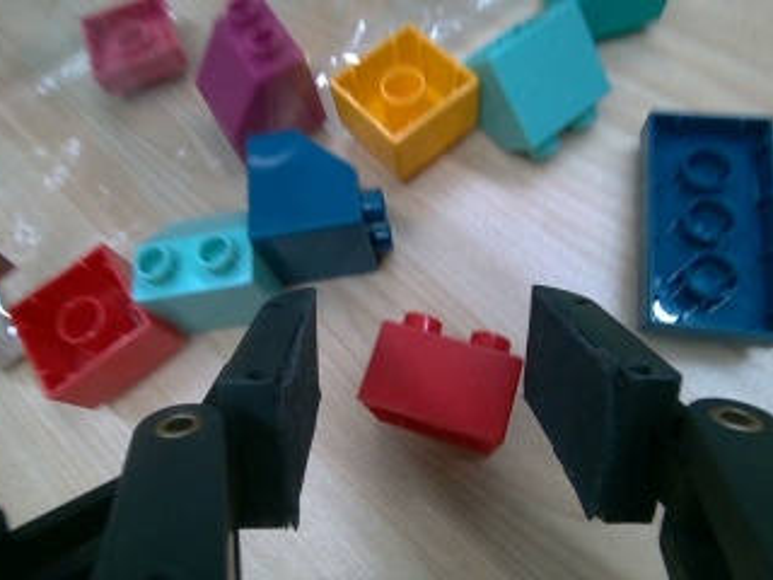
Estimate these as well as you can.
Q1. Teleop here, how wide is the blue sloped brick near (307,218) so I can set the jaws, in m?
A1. Maybe 0.033m.

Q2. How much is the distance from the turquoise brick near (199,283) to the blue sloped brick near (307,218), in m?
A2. Best guess: 0.032m.

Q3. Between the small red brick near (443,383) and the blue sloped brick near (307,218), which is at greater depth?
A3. It would be the blue sloped brick.

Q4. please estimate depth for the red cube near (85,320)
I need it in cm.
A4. Somewhere near 14.3cm.

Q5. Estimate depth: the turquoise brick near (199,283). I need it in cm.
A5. About 13.1cm.

